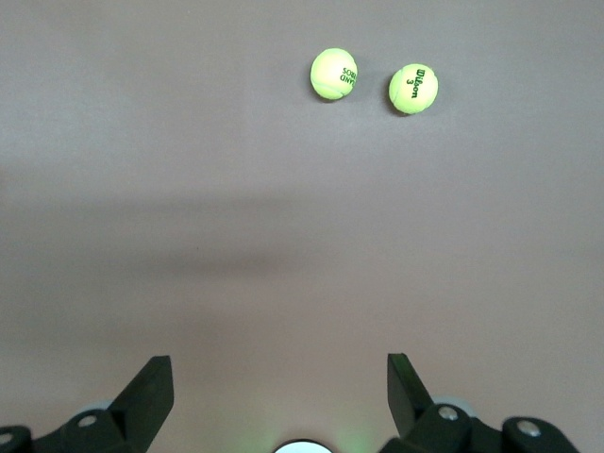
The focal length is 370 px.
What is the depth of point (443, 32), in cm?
54.3
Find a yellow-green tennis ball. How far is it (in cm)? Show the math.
Position in the image: (334, 66)
Opposite edges: (310, 74), (356, 74)
Size in the image = 356 − 310 = 46 px
Real size ≈ 6.5 cm
Depth = focal length × real size ÷ size in the image = 370 × 6.5 ÷ 46 = 52.3 cm
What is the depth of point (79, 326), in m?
0.668
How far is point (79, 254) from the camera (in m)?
0.637
